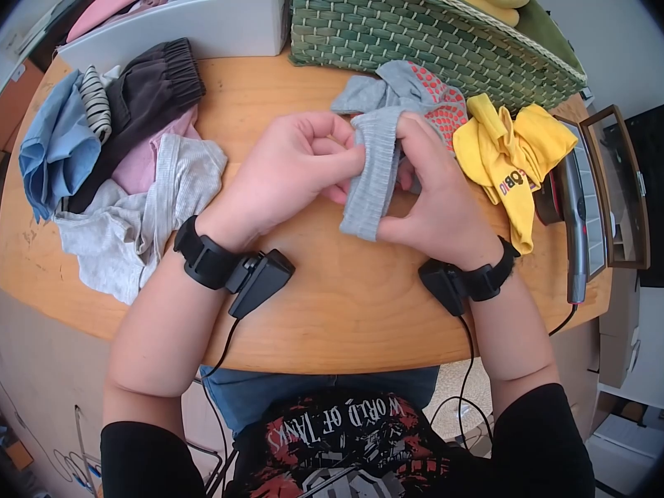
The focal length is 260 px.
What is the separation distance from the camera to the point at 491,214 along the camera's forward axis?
292 millimetres

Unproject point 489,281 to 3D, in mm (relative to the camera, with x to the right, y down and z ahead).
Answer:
(144, 31, 201)

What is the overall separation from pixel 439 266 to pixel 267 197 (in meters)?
0.174

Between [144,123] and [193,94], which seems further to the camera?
[193,94]

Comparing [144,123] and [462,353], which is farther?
[462,353]

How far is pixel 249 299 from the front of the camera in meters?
0.210

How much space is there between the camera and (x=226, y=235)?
0.177 m

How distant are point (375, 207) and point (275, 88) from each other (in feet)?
0.670

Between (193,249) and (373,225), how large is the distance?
0.470 feet

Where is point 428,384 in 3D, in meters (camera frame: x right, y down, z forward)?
(0.196, 0.278, 0.444)

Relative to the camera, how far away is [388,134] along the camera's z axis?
0.173 metres

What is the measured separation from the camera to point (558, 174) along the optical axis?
0.251 m

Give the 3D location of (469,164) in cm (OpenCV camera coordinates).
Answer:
(16.6, -10.1, 26.6)

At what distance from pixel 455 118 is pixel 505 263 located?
0.189 m

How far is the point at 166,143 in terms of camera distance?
190 millimetres

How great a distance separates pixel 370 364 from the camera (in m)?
0.274

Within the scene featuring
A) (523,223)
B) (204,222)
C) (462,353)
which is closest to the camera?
(204,222)

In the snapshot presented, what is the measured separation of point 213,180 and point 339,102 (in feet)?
0.519

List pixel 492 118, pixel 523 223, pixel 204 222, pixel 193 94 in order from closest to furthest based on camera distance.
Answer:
1. pixel 204 222
2. pixel 193 94
3. pixel 492 118
4. pixel 523 223

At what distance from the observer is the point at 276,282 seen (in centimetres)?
20.7

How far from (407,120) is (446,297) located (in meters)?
0.180

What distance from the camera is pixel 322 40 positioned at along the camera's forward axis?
0.214m
